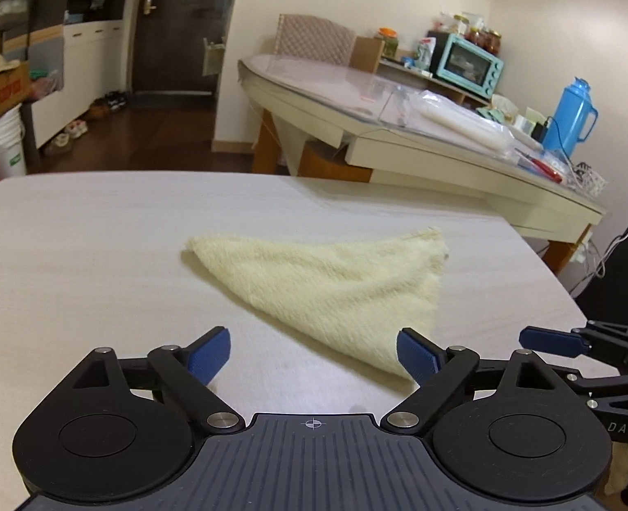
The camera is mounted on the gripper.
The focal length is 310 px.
Range to the spot at pixel <94, 323>? No need to be exact.
Roughly 16 cm.
How far is the spot at pixel <104, 107> from where the picture was taken? No need to be exact.
The depth is 187 cm.
whats closer to the camera the spot at pixel <370, 190> or the spot at pixel <230, 48>
Going with the spot at pixel <370, 190>.
Of the spot at pixel <225, 286> and the spot at pixel <62, 181>, which is a longer way from the camera?
I think the spot at pixel <62, 181>.
For this image, determine the depth of the spot at pixel <264, 126>. No need to be exact.
The camera is 96 cm from the spot at pixel <264, 126>.
